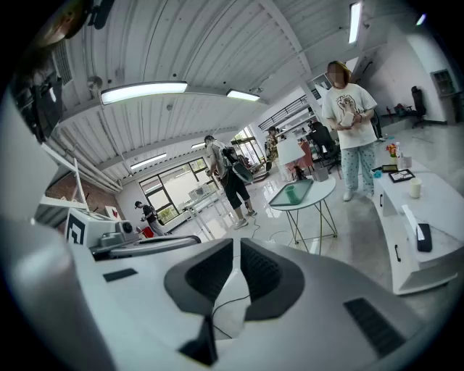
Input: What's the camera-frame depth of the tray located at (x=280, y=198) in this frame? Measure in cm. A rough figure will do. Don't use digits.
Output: Seventy-two centimetres
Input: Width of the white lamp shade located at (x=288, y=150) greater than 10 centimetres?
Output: Yes
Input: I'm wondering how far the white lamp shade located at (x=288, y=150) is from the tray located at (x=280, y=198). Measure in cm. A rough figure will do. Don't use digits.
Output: Thirty-six centimetres
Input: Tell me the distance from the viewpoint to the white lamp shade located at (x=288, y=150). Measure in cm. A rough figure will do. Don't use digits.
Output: Seventy-three centimetres
